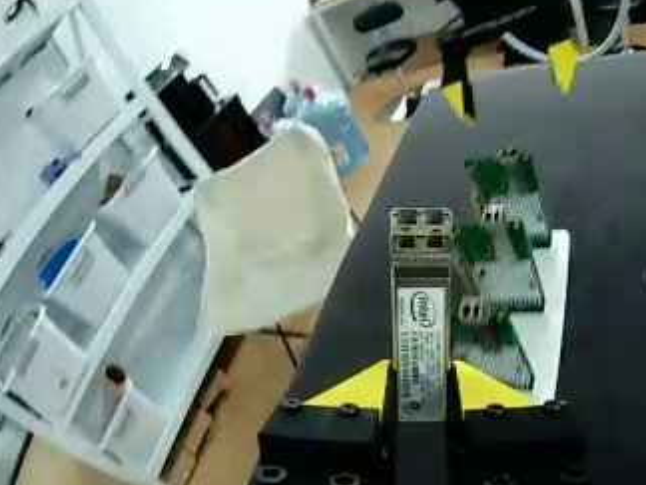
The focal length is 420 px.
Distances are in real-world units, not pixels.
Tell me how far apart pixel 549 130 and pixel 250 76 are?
2209mm

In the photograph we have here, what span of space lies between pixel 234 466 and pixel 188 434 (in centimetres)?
27.5

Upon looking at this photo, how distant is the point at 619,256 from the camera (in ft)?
1.152

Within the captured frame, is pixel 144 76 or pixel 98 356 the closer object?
pixel 98 356

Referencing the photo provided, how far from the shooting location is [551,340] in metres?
0.341

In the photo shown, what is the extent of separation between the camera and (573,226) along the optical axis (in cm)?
40.9

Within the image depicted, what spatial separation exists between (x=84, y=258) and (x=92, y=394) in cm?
60.7

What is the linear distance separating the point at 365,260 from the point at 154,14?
6.698 ft

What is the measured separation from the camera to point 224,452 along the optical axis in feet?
4.656

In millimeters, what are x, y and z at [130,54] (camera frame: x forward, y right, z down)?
(1817, -1024, -891)

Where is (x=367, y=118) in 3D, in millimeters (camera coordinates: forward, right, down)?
(2589, 272, -787)

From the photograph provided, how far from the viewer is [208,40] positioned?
7.072ft

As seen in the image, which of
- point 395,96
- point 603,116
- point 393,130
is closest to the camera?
point 603,116

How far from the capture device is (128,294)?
1.365 metres

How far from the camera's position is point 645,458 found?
22.6 cm

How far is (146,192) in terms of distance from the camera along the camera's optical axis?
143.3cm

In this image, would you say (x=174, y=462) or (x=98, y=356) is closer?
(x=98, y=356)
